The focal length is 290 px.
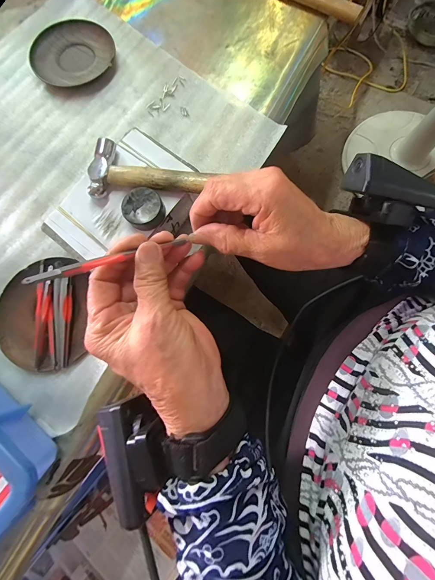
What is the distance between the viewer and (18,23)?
39.7 centimetres

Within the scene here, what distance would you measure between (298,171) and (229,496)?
3.067ft

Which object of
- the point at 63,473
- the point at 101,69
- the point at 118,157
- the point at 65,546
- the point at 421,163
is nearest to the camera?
the point at 118,157

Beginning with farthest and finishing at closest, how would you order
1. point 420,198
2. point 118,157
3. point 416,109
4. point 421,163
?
point 416,109 > point 421,163 > point 118,157 > point 420,198

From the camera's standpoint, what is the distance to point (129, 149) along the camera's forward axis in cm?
29.8

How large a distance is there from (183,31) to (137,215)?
0.34 m

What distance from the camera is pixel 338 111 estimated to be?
37.28 inches

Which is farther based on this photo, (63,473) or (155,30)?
(155,30)

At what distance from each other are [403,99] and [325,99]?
0.942 feet

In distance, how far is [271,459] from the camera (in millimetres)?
327

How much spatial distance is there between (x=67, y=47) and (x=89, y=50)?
1.22 inches

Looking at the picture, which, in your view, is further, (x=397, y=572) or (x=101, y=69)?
(x=101, y=69)

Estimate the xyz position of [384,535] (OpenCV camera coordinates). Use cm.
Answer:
(8.7, 12.2, 17.2)

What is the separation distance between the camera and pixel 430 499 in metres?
0.17

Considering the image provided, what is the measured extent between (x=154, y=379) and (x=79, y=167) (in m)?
0.31

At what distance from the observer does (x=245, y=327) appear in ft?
1.46

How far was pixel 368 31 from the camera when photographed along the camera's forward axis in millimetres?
947

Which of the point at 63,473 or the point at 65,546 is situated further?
the point at 65,546

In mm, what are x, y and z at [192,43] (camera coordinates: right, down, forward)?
(-37, -365, 381)

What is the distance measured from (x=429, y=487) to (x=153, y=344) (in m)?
0.17

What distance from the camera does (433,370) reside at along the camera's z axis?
0.19 meters

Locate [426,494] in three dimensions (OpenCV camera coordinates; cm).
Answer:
(10.8, 10.2, 16.7)

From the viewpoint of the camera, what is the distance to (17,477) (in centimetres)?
24.8
